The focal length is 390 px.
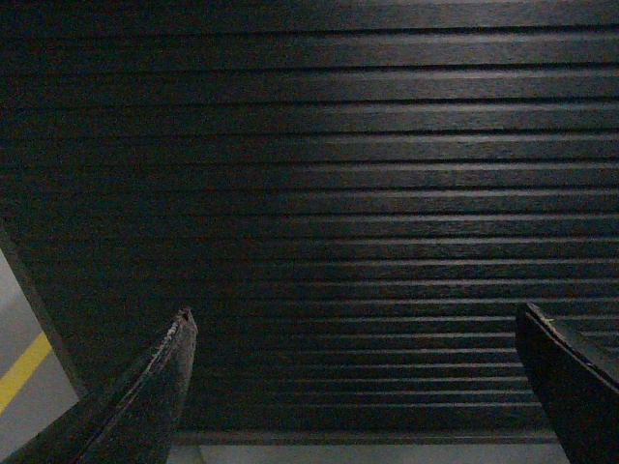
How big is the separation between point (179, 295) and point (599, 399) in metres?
0.342

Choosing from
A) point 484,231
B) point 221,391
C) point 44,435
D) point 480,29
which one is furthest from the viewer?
point 221,391

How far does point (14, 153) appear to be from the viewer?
0.993ft

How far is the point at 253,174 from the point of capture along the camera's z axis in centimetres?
30.6

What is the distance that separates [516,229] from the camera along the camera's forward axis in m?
0.325

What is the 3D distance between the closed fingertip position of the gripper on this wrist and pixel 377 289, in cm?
26.6

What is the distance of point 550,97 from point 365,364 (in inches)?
11.54

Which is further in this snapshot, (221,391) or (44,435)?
(221,391)

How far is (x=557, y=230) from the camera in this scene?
1.066 feet

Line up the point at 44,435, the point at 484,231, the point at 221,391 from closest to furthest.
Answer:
the point at 44,435 → the point at 484,231 → the point at 221,391

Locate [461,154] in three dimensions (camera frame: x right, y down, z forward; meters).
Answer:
(0.110, -0.067, 0.297)

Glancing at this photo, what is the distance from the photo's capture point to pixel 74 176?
0.311 m

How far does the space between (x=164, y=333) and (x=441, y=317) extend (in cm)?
33.1

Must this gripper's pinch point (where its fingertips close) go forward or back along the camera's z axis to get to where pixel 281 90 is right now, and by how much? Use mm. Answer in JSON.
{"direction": "forward", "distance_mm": 173}

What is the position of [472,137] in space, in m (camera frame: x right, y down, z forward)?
(0.116, -0.078, 0.293)

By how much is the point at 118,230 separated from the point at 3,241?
0.353 ft

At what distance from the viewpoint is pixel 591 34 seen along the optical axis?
0.845 feet

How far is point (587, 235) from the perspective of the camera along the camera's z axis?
0.327 metres

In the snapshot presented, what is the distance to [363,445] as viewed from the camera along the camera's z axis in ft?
1.617

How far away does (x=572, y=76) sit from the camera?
269mm

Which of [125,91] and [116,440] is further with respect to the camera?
[125,91]

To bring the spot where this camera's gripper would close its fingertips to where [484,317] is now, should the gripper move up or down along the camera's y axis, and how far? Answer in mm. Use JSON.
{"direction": "down", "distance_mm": 51}

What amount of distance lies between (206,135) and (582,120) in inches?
10.91

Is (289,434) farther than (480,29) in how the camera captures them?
Yes

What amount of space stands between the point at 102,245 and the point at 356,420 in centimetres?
32.9

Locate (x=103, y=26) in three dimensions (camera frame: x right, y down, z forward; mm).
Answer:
(-142, -143, 257)

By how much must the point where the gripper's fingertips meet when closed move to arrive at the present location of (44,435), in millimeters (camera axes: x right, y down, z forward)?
(-53, 9, -37)
